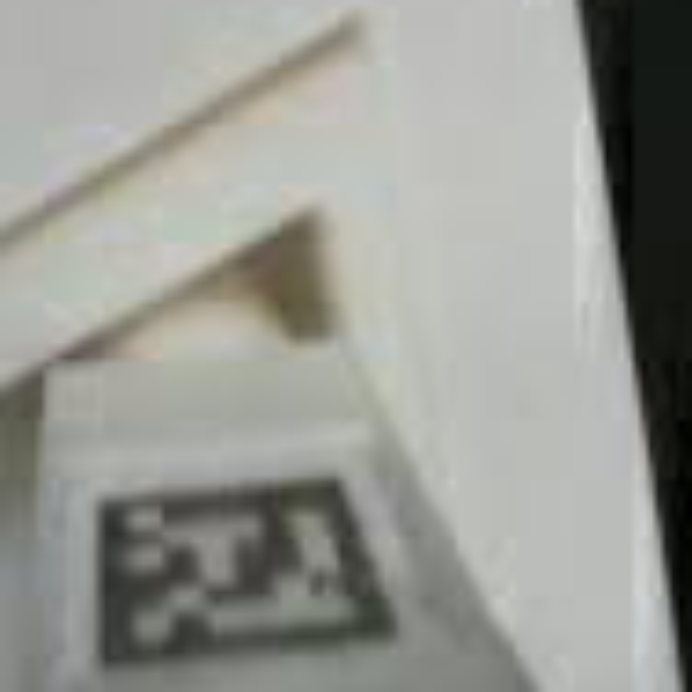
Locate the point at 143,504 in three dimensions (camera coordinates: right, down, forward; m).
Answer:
(-0.016, 0.007, 0.090)

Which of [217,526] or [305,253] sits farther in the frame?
[305,253]

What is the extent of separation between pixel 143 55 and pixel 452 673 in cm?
5.0

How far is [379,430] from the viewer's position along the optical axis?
0.329ft

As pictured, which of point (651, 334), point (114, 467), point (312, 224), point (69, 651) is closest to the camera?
point (69, 651)

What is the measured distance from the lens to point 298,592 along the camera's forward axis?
8.1 cm

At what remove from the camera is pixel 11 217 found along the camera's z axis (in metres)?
0.108

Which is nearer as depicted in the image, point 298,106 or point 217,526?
point 217,526

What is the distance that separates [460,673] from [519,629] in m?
0.052

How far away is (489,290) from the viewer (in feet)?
0.386

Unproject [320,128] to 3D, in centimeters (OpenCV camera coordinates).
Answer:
(-0.2, -1.2, 11.2)

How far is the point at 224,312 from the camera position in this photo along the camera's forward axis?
0.389ft

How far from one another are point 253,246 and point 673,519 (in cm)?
6.6

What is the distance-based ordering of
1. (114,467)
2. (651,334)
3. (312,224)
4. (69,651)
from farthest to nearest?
(651,334), (312,224), (114,467), (69,651)

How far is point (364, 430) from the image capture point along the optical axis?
100 mm

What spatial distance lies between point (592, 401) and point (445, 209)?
19mm

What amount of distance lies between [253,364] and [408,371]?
0.053ft

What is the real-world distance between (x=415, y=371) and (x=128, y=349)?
0.029m

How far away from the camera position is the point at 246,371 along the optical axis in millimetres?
110

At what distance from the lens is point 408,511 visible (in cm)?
9.0

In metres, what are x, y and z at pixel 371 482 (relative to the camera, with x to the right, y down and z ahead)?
(0.002, 0.006, 0.094)

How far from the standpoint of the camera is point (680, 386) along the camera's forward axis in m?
0.155

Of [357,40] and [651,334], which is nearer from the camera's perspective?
[357,40]
